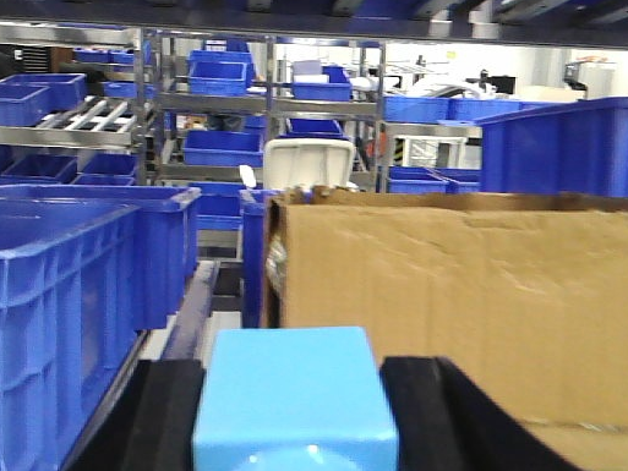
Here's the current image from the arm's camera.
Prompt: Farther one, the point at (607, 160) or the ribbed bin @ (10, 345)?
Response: the point at (607, 160)

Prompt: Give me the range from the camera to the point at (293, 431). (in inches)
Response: 3.4 inches

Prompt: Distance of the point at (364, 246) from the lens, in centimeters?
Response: 44.6 centimeters

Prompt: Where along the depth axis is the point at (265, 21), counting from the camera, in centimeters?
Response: 105.7 centimeters

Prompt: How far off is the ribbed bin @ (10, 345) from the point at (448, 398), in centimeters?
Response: 31.1 centimeters

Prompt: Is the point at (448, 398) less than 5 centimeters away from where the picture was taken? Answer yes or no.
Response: no

